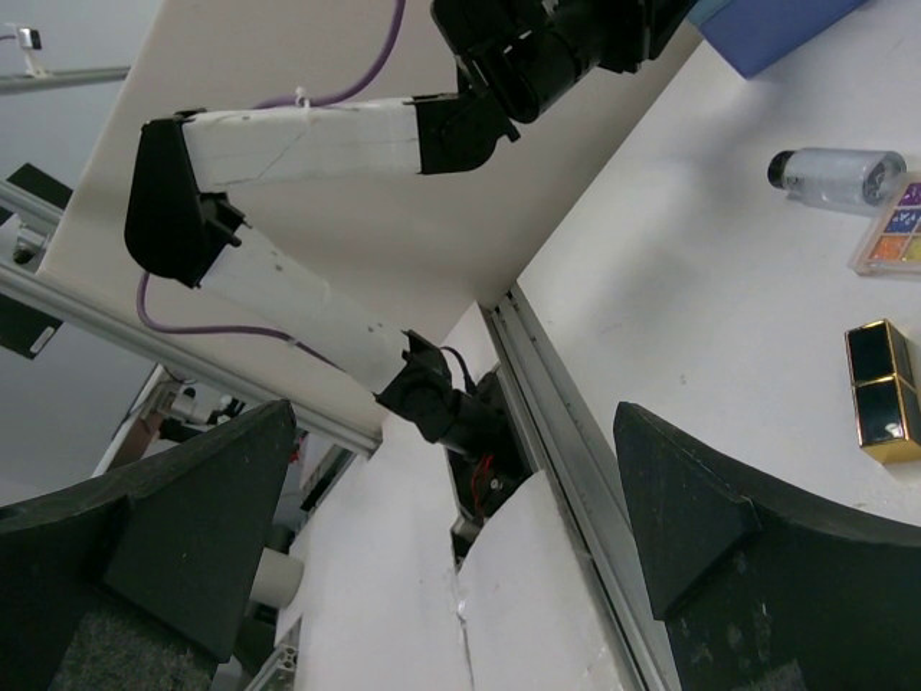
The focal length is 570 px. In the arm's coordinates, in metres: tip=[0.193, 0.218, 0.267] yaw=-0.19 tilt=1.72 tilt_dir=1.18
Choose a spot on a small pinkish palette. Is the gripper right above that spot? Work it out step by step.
Small pinkish palette: pixel (890, 252)
Spot straight below the gripper: right of the image
Gap right in the image ≈ 0.119 m, ignoring height (the point only appears left of the landing spot because of the viewpoint)
Gap up in the image ≈ 0.201 m
Image right, in the arm's axes = (cos(yaw), sin(yaw)) = (cos(-0.19), sin(-0.19)) = (0.982, -0.189)
Image up, in the arm's axes = (-sin(yaw), cos(yaw)) = (0.189, 0.982)
Move = gap right × image right + gap up × image up = 0.119 × (0.982, -0.189) + 0.201 × (0.189, 0.982) = (0.155, 0.175) m
Target = tip + move = (0.193, 0.218) + (0.155, 0.175) = (0.348, 0.393) m
Distance to move = √(0.155² + 0.175²) = 0.234 m
Lined up (within 0.02 m)? 0.234 ≥ 0.02, so no
